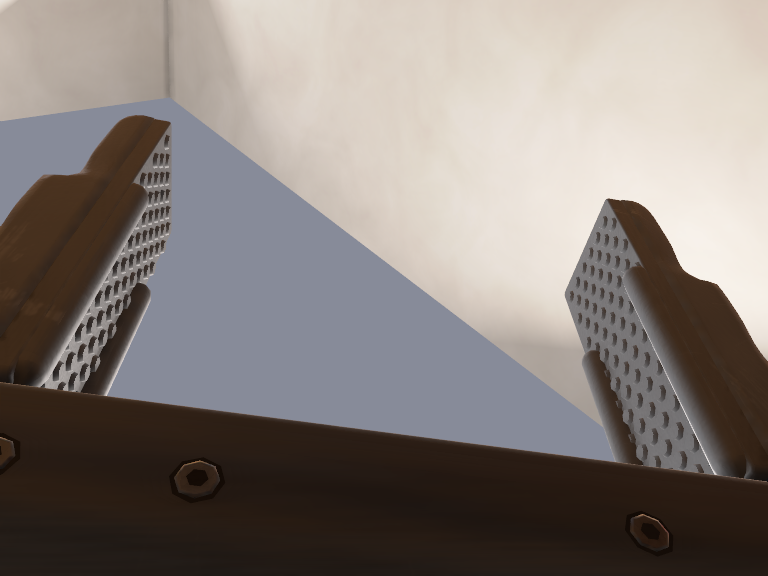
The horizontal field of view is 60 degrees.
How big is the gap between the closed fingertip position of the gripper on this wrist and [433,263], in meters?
2.32

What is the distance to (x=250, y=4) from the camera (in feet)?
9.14

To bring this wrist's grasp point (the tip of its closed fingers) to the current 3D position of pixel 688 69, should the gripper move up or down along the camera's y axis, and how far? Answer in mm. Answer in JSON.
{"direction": "up", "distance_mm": 507}

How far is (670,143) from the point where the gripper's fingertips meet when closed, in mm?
1735

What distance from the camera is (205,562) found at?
5.4cm

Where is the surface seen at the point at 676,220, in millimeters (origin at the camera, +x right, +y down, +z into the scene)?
(760, -175, 1741)

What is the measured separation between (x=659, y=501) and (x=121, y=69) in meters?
3.65

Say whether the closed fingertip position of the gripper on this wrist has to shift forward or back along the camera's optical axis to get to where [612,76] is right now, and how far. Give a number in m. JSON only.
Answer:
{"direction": "forward", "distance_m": 1.595}

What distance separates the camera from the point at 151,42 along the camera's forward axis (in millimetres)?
3320

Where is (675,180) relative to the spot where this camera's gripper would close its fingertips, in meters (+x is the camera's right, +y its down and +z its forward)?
(0.744, -0.258, 1.558)

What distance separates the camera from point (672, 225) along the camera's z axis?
5.753 ft

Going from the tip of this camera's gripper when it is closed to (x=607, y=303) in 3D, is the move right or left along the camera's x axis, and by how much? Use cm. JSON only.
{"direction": "right", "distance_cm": 4.6}

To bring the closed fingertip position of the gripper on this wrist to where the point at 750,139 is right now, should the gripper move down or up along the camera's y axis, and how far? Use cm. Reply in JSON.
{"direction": "up", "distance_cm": 32.8}

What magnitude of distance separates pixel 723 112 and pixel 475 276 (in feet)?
3.17

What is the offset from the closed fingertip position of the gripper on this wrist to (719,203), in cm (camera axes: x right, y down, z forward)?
(82.6, -19.1, 149.6)

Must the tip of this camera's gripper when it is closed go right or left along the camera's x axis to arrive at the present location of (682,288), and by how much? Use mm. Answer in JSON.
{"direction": "right", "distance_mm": 54}

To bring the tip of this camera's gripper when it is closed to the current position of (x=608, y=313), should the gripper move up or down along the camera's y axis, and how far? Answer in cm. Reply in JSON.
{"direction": "down", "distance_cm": 2.2}

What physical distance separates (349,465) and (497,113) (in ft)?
6.85

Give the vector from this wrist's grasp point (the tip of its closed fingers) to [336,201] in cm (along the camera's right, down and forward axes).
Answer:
(-19.7, -34.1, 262.0)

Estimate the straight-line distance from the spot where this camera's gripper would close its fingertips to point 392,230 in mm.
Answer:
2428
